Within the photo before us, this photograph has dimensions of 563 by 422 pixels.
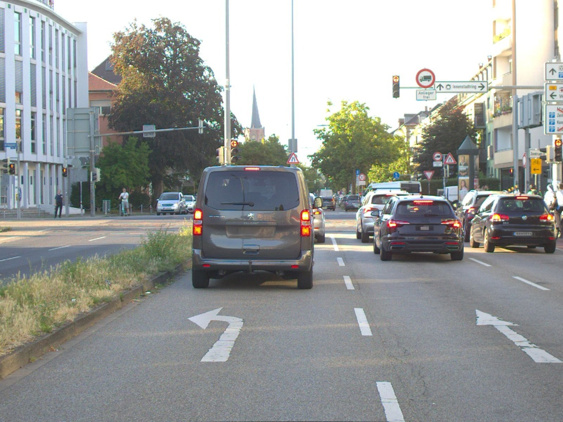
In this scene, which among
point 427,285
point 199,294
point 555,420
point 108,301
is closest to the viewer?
point 555,420

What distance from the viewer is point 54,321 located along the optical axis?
12.0 m

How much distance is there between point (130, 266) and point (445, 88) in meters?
26.3

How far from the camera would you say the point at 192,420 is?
8.06m

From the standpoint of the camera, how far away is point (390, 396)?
8.89 meters

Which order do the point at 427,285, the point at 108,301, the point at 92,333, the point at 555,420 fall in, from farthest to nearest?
the point at 427,285
the point at 108,301
the point at 92,333
the point at 555,420

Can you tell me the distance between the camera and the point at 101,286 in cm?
1638

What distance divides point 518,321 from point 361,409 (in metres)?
6.05

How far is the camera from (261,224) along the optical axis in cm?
1769

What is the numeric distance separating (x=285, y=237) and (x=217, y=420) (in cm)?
978

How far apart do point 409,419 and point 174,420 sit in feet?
5.15

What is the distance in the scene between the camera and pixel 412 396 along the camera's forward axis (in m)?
8.89

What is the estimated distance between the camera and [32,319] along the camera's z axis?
1177 centimetres

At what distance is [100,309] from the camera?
13965 millimetres

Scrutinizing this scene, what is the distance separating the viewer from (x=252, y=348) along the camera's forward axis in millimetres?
11498

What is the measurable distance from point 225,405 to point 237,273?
10034 millimetres

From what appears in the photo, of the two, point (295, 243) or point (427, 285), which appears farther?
point (427, 285)

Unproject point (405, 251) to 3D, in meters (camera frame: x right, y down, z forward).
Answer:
(2.67, 0.86, 25.96)

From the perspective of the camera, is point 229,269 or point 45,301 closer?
point 45,301

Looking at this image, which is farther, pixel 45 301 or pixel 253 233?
pixel 253 233

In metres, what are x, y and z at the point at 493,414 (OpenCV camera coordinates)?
(1.45, 1.38, 8.24)

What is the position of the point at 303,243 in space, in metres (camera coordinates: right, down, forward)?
(0.33, 0.47, 17.77)

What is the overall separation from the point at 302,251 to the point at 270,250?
47cm
